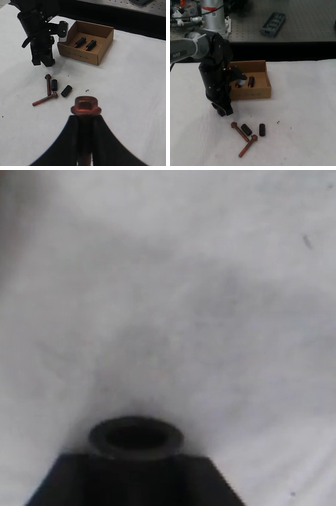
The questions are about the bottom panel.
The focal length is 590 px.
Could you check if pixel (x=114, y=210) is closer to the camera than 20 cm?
Yes
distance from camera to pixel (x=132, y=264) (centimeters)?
11.0 cm
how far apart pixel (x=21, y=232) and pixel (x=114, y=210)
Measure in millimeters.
17 mm
